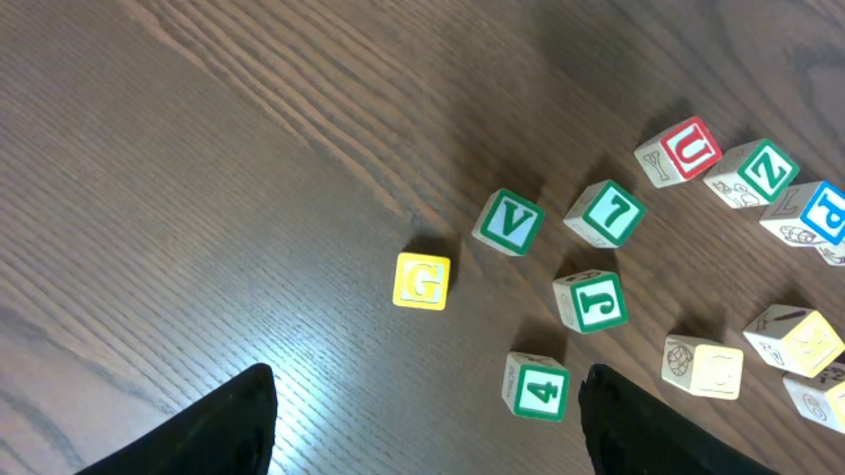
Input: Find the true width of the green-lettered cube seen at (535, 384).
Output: 3.8 cm.
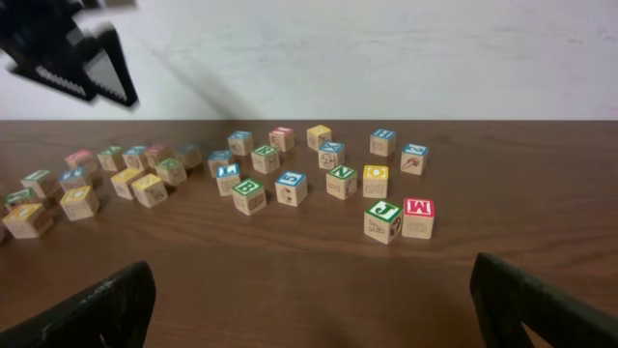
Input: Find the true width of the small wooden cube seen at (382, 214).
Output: 4.1 cm.
